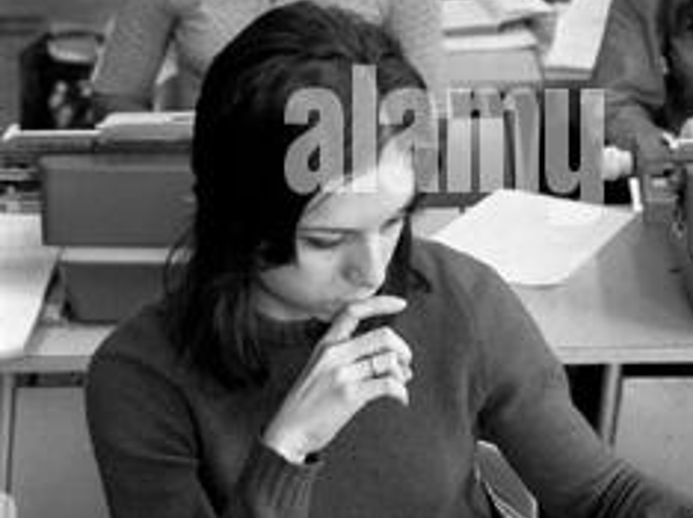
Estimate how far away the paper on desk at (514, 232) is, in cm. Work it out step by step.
Edge pixels: (433, 239), (618, 226)
Physical size ≈ 23.8 cm
Size in pixels = √((618 − 433)² + (239 − 226)²) = 185 px
Focal length ≈ 1990 px
Depth = focal length × physical size / size in pixels = 1990 × 23.8 / 185 = 256.0 cm
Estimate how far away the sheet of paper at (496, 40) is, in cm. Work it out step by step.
Edge pixels: (443, 41), (536, 37)
Physical size ≈ 16.6 cm
Size in pixels = √((536 − 443)² + (41 − 37)²) = 93 px
Depth = focal length × physical size / size in pixels = 1990 × 16.6 / 93 = 355.2 cm
